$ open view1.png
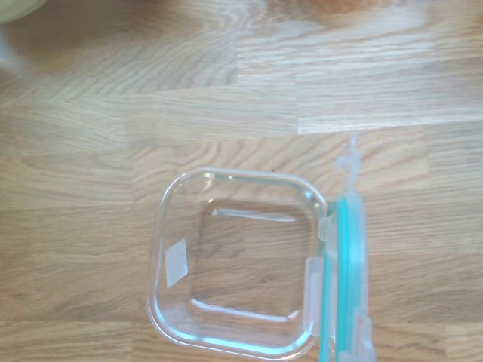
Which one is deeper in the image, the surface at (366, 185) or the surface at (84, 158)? The surface at (84, 158)
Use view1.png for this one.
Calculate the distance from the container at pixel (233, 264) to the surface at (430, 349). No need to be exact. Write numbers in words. One hundred sixty-one millimetres
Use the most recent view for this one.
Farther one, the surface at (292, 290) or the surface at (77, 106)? The surface at (77, 106)
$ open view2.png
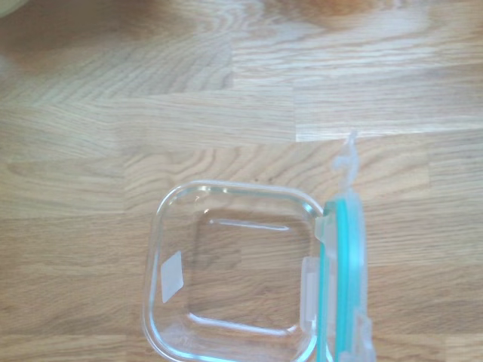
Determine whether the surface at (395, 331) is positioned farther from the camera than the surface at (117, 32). No
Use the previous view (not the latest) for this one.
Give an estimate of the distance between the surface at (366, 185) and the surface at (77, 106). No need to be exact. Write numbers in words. Two hundred seventy-four millimetres
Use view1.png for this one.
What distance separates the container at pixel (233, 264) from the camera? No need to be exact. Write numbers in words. Three hundred seventy-five millimetres
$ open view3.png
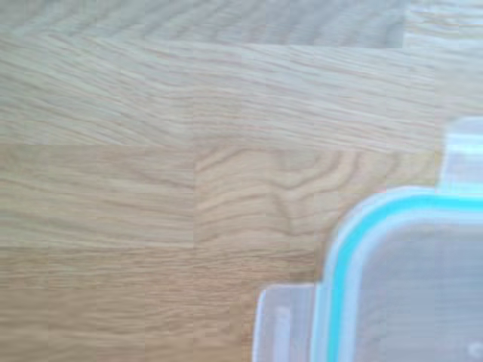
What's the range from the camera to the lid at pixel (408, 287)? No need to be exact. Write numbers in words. Two hundred thirty-four millimetres
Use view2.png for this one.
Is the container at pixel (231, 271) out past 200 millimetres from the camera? Yes
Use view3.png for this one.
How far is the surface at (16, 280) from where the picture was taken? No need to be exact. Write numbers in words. Two hundred twenty-three millimetres
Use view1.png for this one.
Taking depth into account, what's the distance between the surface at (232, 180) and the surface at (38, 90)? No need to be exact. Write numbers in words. Two hundred fourteen millimetres
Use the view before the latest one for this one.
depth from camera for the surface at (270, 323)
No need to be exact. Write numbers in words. Three hundred fifty-seven millimetres
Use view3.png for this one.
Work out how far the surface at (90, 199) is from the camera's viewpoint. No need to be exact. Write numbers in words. Two hundred twenty-two millimetres
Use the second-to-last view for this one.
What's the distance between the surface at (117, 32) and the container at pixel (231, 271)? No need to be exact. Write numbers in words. Two hundred thirty-five millimetres
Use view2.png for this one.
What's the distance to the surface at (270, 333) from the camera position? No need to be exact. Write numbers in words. Three hundred fifty-six millimetres
